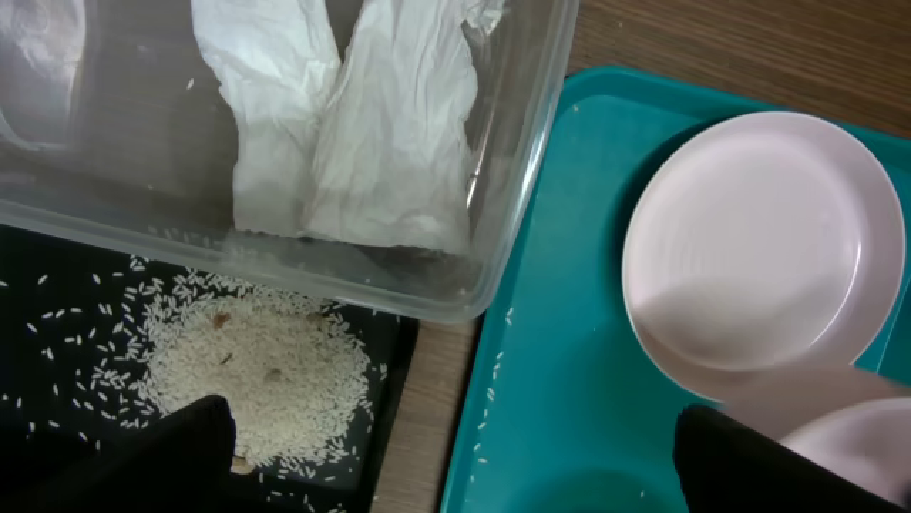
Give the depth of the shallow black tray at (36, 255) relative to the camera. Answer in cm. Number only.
27.7
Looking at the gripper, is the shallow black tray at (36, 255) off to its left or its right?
left
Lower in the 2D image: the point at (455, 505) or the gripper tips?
the point at (455, 505)
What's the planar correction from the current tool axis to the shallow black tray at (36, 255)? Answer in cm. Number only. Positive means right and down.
[-25.5, 4.9]
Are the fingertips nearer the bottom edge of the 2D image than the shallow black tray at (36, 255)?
yes
